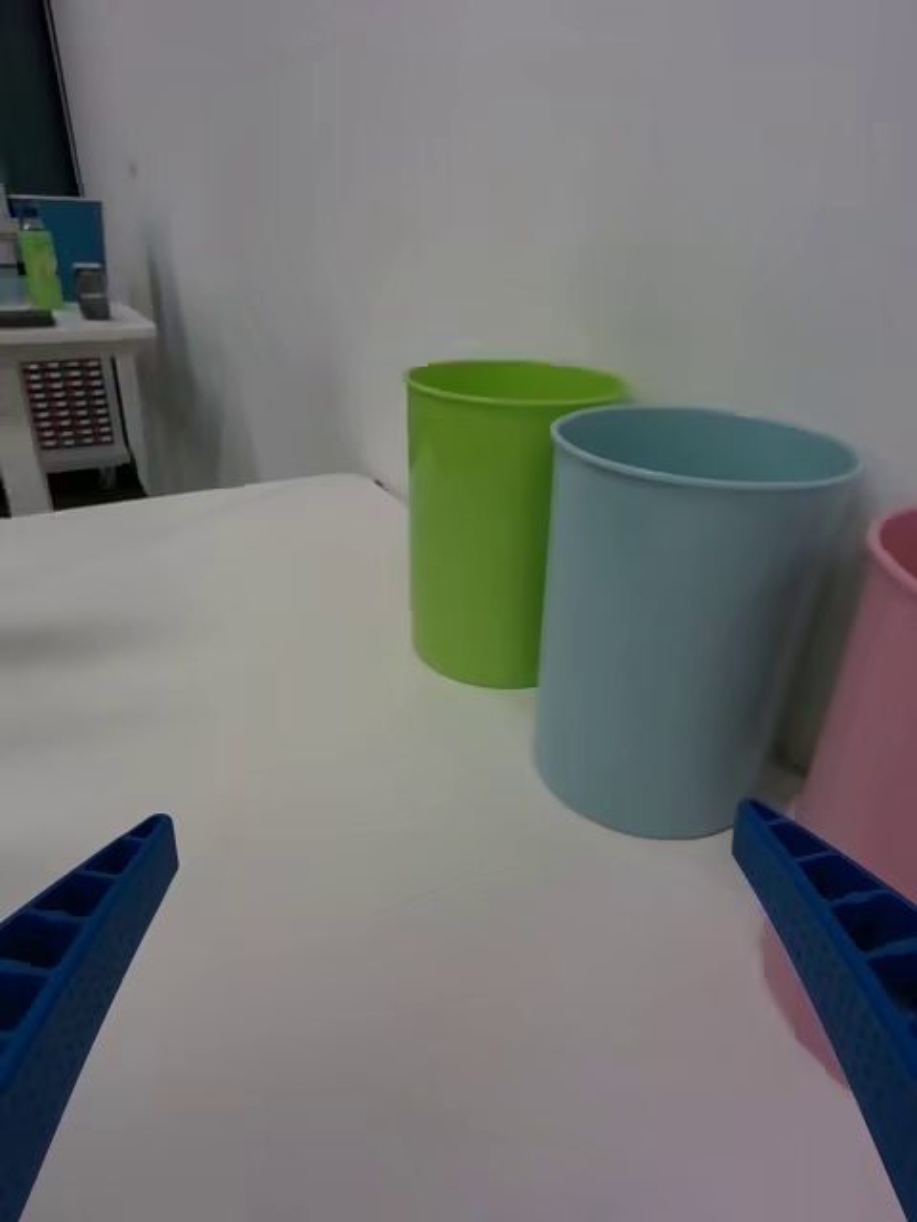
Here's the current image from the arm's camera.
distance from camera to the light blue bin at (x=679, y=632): 384 mm
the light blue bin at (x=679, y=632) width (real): 144 mm
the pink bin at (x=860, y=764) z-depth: 288 mm
